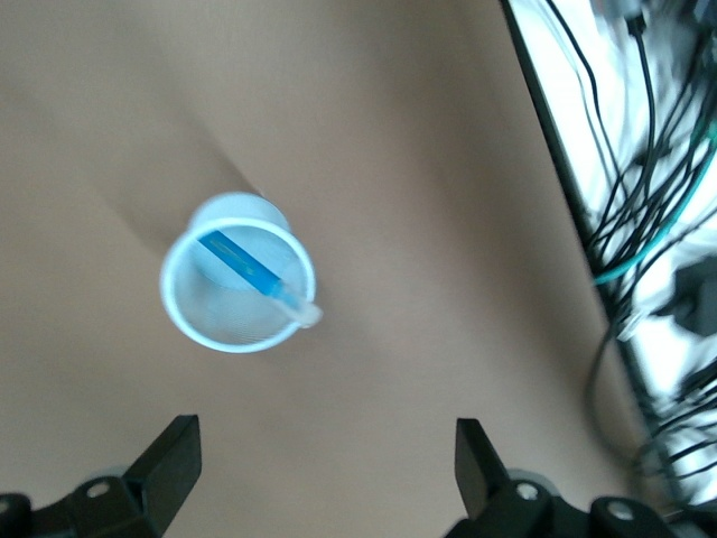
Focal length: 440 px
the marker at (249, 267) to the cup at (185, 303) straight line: 5 centimetres
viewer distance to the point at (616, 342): 49 centimetres
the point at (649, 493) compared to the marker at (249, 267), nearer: The marker at (249, 267)
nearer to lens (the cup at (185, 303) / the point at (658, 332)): The cup at (185, 303)
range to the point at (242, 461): 42 centimetres
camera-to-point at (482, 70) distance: 35 centimetres
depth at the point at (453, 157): 37 centimetres
